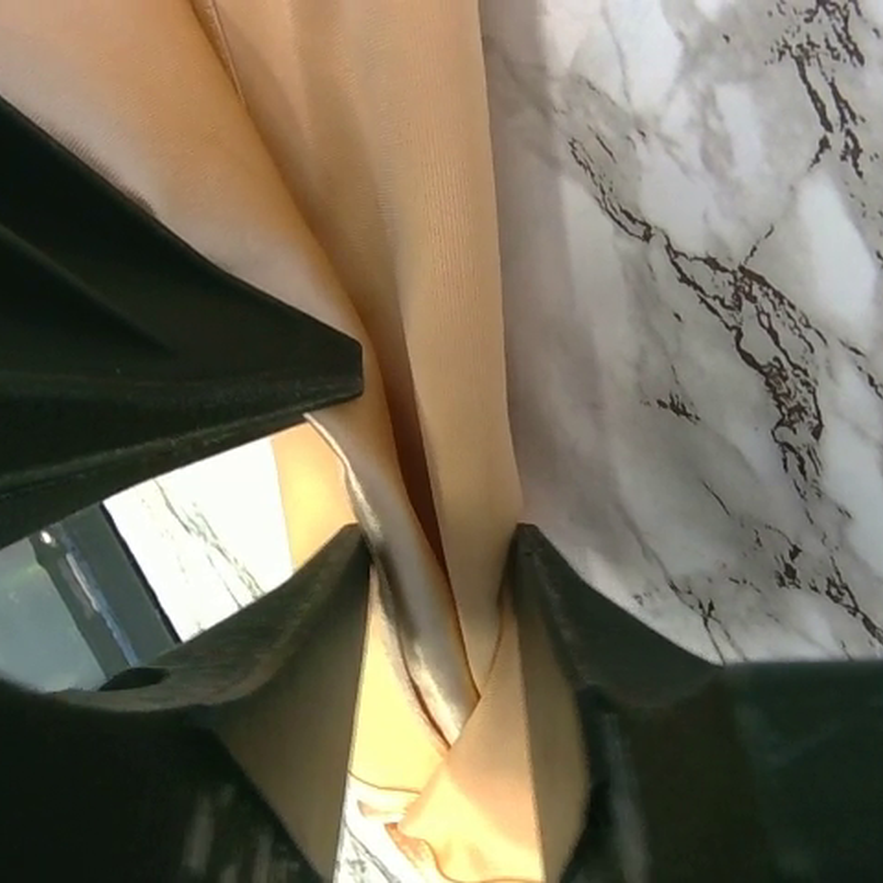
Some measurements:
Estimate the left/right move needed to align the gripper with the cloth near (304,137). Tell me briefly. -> Best guess: 2.5 centimetres to the left.
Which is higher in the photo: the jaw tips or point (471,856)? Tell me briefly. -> The jaw tips are higher in the photo.
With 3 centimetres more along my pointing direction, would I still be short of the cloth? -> yep
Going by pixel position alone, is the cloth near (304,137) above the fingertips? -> Yep.
